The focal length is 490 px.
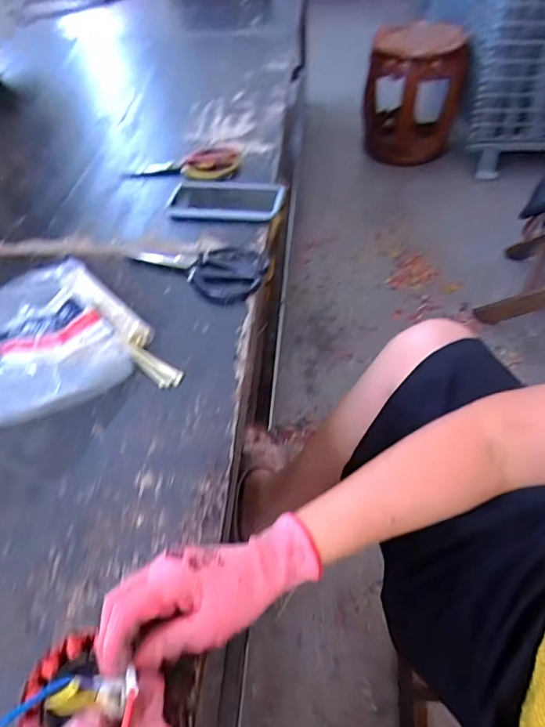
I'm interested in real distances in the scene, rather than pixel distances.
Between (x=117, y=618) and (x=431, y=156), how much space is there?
70.36 inches

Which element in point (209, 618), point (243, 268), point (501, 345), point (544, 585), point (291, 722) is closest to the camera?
point (209, 618)

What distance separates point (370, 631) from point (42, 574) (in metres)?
0.645

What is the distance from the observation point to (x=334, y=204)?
5.137ft

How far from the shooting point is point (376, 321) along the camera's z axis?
131.2cm

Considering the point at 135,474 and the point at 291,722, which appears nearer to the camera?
the point at 135,474

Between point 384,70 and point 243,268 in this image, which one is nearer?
point 243,268

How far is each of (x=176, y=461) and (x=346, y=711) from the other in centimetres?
60.5

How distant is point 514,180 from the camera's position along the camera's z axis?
5.472 feet

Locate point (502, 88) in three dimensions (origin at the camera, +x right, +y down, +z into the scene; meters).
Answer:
(0.690, -0.824, 1.476)

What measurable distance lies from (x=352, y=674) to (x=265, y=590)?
610 mm

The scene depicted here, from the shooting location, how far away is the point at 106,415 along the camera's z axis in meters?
0.511

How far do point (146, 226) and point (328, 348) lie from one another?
2.214ft

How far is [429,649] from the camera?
485 millimetres

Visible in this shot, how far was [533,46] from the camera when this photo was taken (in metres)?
1.380

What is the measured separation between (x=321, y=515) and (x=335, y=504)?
14 millimetres

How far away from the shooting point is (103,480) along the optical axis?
46.1cm

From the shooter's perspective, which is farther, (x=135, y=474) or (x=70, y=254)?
(x=70, y=254)

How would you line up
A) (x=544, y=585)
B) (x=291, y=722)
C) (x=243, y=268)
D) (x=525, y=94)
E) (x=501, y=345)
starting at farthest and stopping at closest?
(x=525, y=94)
(x=501, y=345)
(x=291, y=722)
(x=243, y=268)
(x=544, y=585)

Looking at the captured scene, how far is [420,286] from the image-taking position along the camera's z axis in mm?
1360

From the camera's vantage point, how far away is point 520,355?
1.238 metres

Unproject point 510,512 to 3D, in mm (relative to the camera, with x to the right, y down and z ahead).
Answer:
(224, 141, 464)

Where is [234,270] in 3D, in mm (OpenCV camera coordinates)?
(-49, -120, 635)
